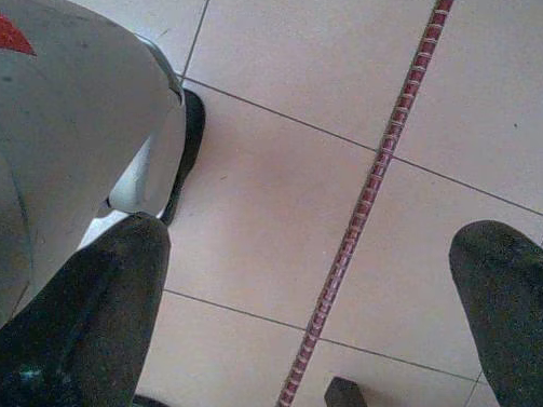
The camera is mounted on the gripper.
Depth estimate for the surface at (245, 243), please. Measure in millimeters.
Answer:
Somewhere near 639 mm.
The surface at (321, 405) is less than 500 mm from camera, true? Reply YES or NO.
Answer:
NO
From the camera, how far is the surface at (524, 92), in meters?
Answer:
The depth is 0.631 m.
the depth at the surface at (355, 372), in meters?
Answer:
0.712 m, roughly.
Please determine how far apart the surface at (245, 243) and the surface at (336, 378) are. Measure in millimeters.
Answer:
I get 283 mm.
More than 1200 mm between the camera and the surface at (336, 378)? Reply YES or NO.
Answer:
NO
